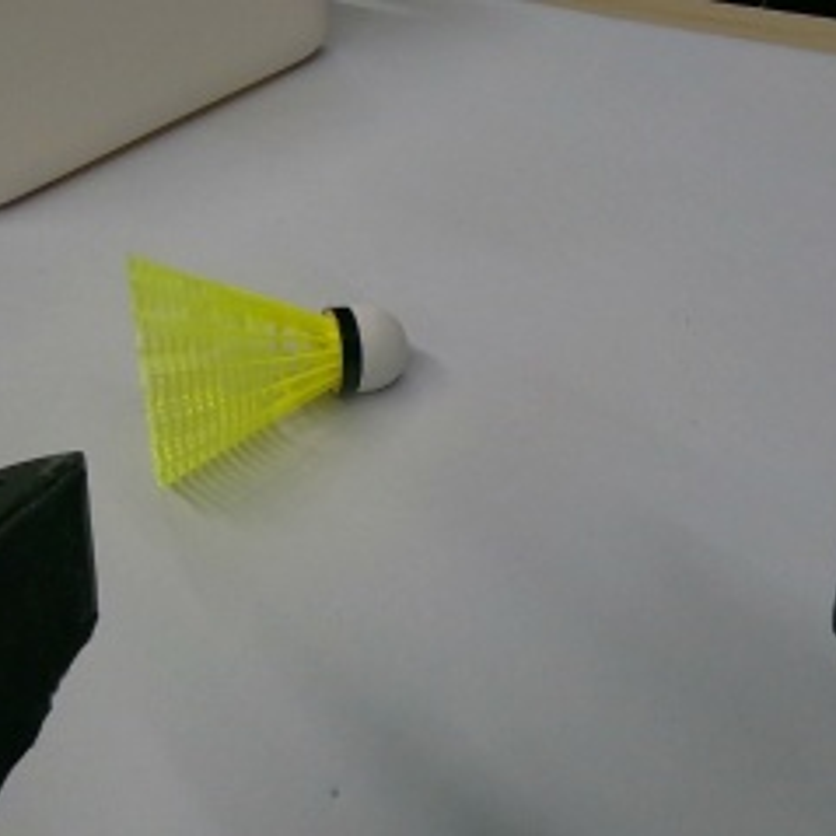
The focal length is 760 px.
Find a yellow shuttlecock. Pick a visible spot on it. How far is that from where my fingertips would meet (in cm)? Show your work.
Where the fingertips would meet: at (446, 478), depth ≈ 11.2 cm
Yellow shuttlecock: at (246, 355), depth ≈ 21.0 cm
Ahead = object depth − fingertip depth = 21.0 − 11.2 = 9.8 cm
Right of the fingertips ≈ -4.7 cm
Down from the fingertips ≈ -2.7 cm
Straight-line distance = √(ahead² + right² + down²) = √(9.8² + (-4.7)² + (-2.7)²) = 11.2 cm
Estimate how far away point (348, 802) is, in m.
0.152
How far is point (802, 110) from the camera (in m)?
0.310
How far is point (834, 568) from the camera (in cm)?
16.9
